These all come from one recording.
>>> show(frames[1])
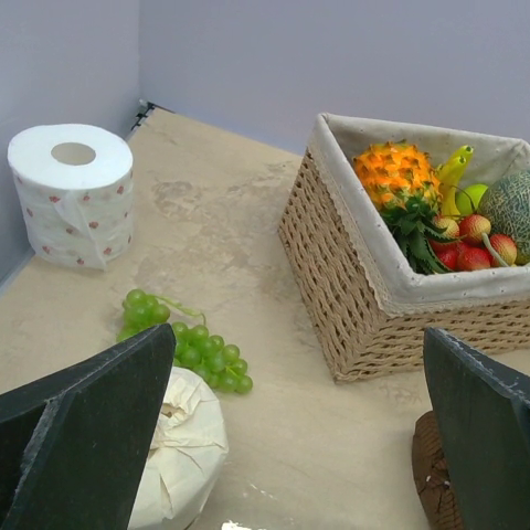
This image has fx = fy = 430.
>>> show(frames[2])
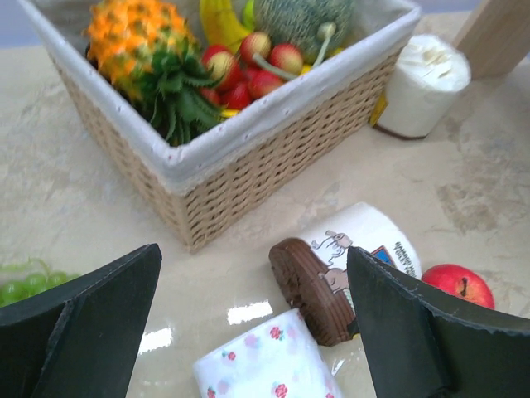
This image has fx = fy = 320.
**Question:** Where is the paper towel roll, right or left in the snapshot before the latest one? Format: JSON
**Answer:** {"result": "left"}

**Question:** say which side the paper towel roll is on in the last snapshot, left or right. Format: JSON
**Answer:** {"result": "right"}

